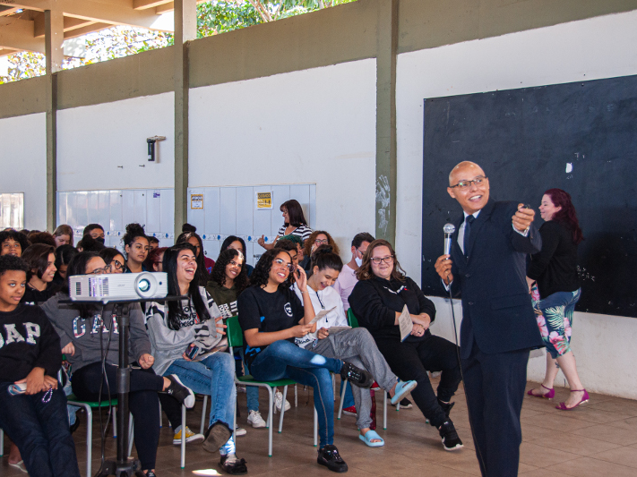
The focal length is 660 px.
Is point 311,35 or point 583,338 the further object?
point 311,35

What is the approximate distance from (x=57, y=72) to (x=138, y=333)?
8475 millimetres

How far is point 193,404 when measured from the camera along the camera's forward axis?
3642 mm

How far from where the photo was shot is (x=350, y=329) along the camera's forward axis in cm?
433

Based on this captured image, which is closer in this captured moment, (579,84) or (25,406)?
(25,406)

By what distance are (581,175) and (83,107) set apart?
7740 millimetres

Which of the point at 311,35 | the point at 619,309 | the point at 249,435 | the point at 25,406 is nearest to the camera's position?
the point at 25,406

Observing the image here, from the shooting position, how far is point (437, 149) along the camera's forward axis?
629cm

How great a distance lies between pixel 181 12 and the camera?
8.88m

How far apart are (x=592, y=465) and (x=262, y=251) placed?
4752 mm

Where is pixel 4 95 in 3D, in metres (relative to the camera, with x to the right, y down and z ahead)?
(-5.62, -2.56, 11.81)

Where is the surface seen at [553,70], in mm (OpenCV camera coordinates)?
(1974, -1417, 5602)

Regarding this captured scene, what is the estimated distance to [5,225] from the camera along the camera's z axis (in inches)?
463

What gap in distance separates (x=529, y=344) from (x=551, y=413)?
244cm

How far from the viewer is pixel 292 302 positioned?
435 centimetres

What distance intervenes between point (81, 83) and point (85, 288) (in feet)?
27.9

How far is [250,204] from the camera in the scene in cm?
801

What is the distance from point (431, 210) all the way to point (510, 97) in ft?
4.08

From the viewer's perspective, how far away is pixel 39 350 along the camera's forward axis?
3355 mm

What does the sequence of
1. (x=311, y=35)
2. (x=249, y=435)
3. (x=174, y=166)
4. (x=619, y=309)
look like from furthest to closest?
(x=174, y=166) → (x=311, y=35) → (x=619, y=309) → (x=249, y=435)

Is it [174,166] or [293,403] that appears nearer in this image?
[293,403]

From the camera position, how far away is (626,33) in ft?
17.0

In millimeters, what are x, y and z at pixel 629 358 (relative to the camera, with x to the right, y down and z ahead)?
(2451, 947, 5260)
